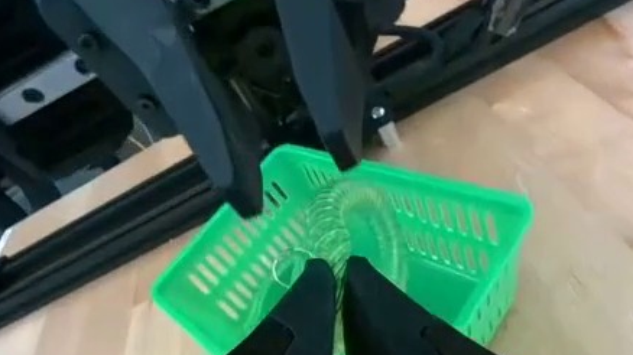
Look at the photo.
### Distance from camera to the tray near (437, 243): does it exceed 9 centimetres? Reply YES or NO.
YES

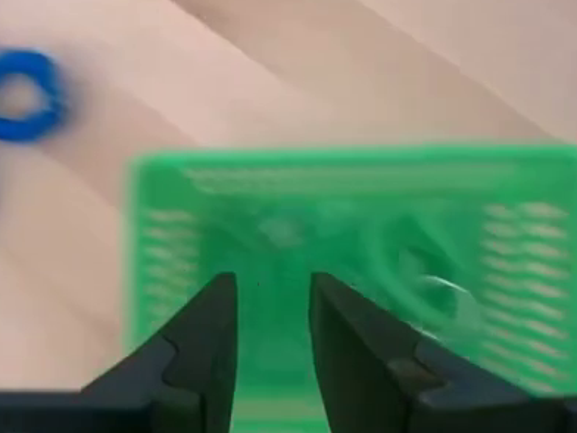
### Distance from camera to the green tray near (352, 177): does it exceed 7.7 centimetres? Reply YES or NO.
YES

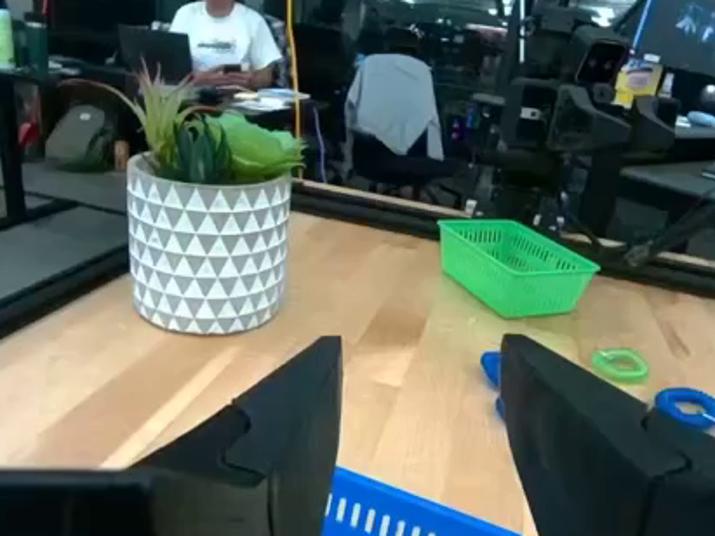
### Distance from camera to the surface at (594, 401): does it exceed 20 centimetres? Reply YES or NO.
NO

